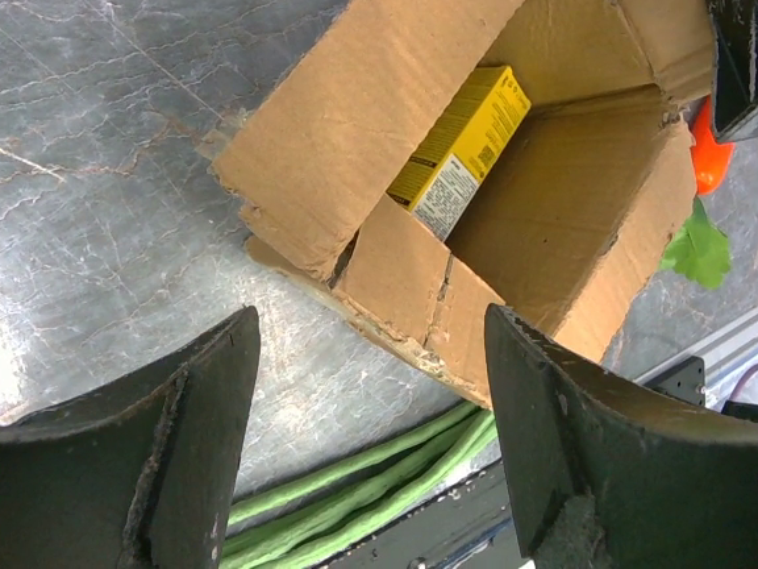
Operator: Keeping the yellow carton at <441, 177> where it is, which way must the box at <596, 21> be moved to reach it, right or left?
Robot: Left
Operator: Considering only the image's vertical axis, to reach the yellow carton at <441, 177>, which way does the box at <596, 21> need to move?
Robot: Down
